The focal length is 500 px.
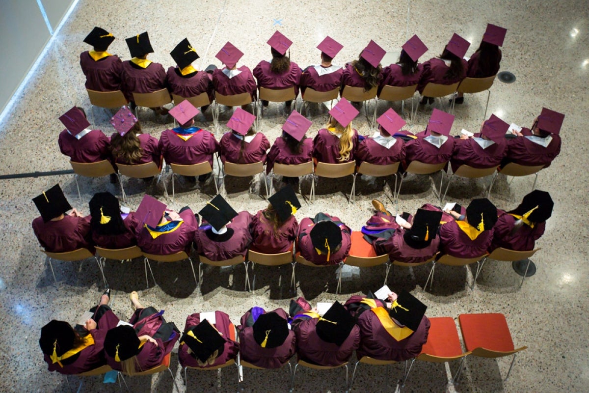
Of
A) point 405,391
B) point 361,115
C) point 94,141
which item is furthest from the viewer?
point 361,115

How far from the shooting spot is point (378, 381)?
4645 millimetres

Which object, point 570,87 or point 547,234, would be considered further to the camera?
point 570,87

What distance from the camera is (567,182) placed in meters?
6.10

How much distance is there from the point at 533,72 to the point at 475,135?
2387 millimetres

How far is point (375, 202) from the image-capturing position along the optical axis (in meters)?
5.70

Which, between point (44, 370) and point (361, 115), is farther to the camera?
point (361, 115)

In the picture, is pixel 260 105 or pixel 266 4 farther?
pixel 266 4

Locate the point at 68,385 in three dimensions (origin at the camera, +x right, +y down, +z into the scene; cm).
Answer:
(-204, 171, 456)

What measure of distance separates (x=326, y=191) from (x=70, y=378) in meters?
3.27

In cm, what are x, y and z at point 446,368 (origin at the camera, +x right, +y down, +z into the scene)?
(143, 161, 474)

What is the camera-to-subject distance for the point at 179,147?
17.8 feet

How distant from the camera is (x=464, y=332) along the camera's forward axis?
461 centimetres

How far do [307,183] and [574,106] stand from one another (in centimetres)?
394

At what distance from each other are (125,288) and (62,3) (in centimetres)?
535

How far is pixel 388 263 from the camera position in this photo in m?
5.35

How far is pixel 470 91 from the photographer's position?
648 cm

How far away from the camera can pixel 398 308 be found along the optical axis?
416 centimetres

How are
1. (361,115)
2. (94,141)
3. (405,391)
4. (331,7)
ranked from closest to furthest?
(405,391)
(94,141)
(361,115)
(331,7)

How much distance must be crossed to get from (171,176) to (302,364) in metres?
2.91

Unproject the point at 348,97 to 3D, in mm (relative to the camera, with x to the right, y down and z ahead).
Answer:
(674, -1240, 6324)

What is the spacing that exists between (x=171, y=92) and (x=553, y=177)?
4794mm

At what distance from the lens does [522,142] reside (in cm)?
552
